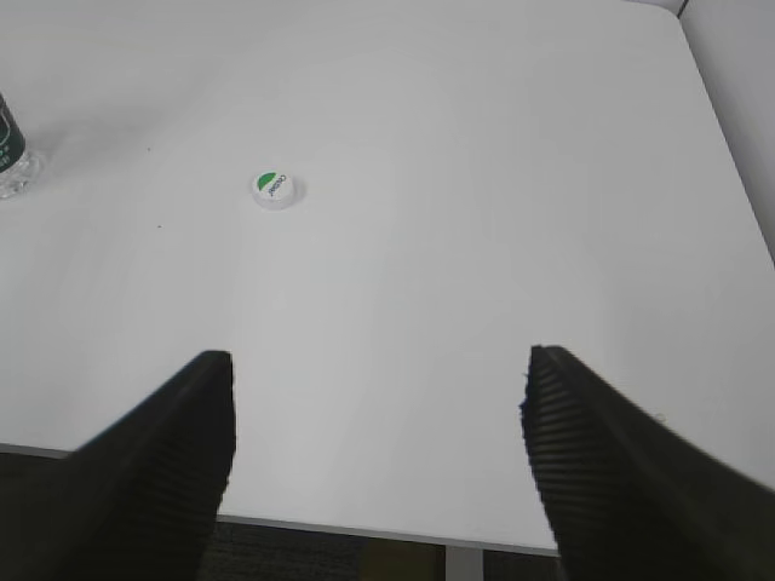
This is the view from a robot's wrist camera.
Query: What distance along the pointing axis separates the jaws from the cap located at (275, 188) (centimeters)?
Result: about 33.8 cm
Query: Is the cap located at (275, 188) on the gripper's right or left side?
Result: left
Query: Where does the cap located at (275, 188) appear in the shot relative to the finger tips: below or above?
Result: above
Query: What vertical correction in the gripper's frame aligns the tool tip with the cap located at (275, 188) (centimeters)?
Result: down: 5.8 cm
